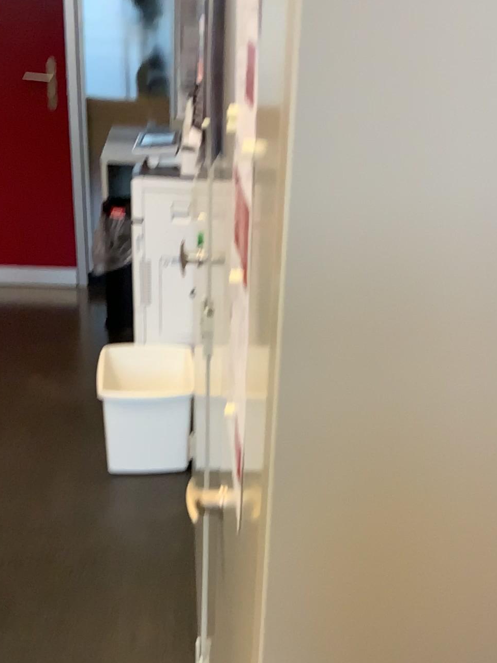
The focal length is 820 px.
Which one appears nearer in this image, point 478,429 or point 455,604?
point 478,429

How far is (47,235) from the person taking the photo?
14.7 feet

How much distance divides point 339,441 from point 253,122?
0.21 meters

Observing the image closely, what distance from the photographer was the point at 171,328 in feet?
10.3

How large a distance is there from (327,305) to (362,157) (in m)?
0.07

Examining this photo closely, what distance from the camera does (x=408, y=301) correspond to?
1.33 feet

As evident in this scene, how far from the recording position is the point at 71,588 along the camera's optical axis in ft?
7.18

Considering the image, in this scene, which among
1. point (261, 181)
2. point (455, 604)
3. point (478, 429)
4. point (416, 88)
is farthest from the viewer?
point (261, 181)

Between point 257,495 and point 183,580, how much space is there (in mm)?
1789

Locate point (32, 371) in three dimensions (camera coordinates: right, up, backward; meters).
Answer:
(-0.89, -0.17, -3.43)

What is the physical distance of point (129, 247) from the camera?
3.90 metres

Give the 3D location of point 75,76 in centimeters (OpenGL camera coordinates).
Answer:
(-86, 126, -421)

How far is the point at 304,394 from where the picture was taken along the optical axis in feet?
1.38

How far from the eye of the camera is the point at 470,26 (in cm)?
36

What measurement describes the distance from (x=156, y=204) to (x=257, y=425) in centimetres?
288

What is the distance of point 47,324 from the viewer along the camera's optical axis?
3.90 meters

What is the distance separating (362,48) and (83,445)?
2661 millimetres

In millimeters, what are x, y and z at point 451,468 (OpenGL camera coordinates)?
(110, -74, -439)

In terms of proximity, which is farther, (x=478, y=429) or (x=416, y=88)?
(x=478, y=429)

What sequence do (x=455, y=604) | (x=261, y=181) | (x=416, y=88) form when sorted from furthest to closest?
(x=261, y=181)
(x=455, y=604)
(x=416, y=88)

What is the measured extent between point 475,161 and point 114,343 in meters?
3.32

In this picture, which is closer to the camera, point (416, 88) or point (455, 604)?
point (416, 88)

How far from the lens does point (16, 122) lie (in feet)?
14.0
